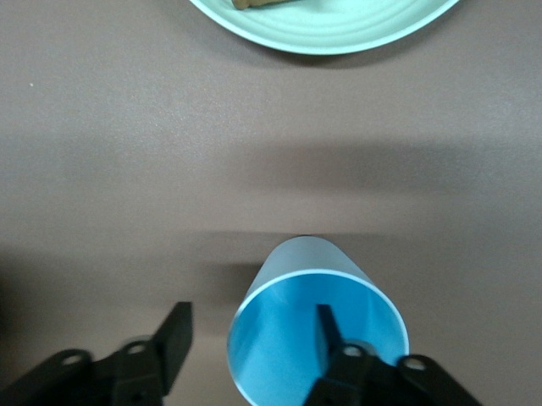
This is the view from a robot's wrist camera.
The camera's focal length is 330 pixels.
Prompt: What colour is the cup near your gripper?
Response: Light blue

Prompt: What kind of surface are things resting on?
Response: A plain, smooth grey surface

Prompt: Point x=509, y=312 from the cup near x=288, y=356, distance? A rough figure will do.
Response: 155 mm

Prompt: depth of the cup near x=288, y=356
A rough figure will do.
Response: 181 mm

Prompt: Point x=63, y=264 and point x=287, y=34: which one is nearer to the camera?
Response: Point x=287, y=34

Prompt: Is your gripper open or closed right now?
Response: Open

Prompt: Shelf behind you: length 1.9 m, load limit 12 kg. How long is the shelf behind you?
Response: 1.9 m

